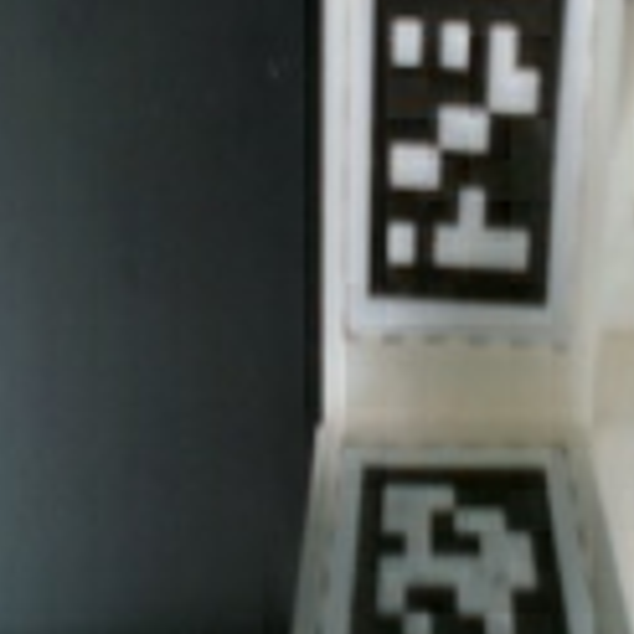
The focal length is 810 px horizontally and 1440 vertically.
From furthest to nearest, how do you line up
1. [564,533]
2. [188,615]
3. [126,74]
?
[188,615] > [126,74] > [564,533]

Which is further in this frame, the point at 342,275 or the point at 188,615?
the point at 188,615

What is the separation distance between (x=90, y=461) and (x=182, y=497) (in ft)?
0.077

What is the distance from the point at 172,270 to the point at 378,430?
0.373 ft

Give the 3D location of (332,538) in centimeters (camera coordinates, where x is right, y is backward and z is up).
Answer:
(0.1, -7.5, -1.1)

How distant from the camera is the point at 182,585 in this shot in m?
0.219

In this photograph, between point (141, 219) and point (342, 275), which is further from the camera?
point (141, 219)

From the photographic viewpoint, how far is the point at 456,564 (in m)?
0.072

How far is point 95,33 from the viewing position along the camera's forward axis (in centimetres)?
18.8

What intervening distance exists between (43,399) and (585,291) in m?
0.157

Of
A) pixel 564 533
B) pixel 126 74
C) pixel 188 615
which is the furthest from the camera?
pixel 188 615

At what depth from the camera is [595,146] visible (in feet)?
0.277

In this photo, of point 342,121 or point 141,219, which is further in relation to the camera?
point 141,219

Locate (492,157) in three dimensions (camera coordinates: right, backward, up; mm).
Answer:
(19, -86, 10)

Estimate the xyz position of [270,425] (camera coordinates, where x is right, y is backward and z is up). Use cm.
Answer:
(-1.2, -20.7, -1.5)

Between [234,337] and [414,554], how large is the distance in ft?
0.434

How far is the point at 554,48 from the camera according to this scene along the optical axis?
0.271ft

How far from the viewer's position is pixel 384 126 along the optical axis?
0.283 ft

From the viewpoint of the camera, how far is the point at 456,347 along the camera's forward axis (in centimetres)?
9.1

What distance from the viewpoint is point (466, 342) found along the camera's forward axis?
0.091 m

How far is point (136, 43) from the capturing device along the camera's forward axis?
188mm

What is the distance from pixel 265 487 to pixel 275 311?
0.091 feet

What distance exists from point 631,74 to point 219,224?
120 millimetres
